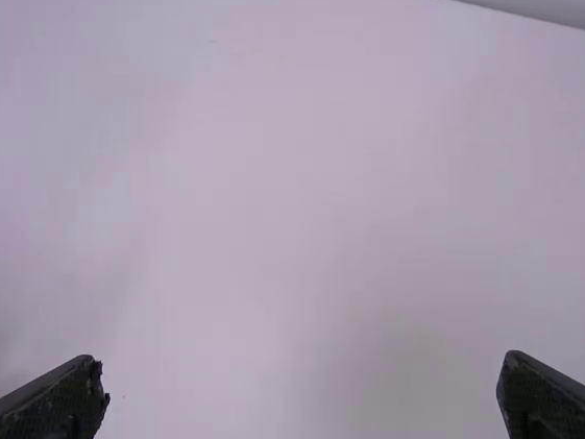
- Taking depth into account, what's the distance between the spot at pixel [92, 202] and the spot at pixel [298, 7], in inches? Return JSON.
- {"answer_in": 9}
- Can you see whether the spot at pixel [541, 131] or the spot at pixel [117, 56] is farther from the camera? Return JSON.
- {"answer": "spot at pixel [117, 56]"}
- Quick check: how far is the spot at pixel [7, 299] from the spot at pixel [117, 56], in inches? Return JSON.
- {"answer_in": 8}
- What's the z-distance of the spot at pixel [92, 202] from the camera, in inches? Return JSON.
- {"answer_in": 12}
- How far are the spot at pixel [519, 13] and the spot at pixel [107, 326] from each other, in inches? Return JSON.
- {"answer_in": 15}
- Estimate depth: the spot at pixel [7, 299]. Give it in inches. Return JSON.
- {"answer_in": 12}
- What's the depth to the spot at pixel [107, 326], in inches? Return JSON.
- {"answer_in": 11}
